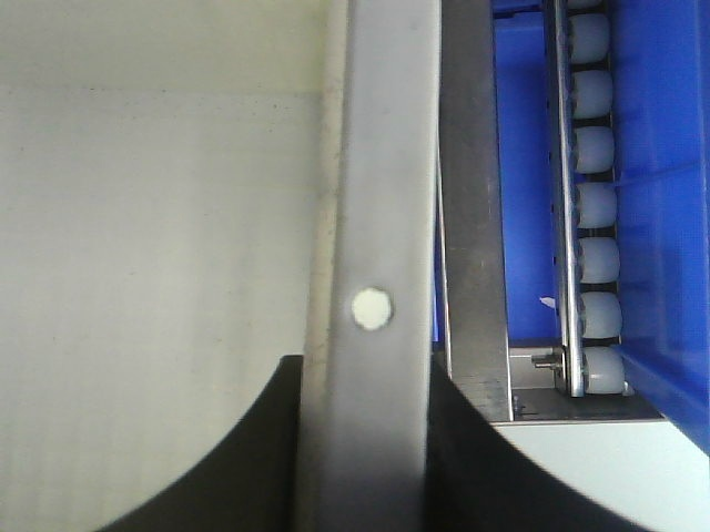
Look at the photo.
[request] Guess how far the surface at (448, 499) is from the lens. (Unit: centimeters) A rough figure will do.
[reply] 8
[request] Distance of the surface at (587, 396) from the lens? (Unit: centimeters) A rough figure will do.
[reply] 35
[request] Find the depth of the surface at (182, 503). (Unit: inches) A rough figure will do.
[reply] 3
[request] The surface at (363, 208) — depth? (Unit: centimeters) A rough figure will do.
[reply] 8
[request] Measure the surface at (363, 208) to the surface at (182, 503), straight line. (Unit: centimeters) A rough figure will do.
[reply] 5
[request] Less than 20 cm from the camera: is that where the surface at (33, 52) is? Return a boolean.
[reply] false
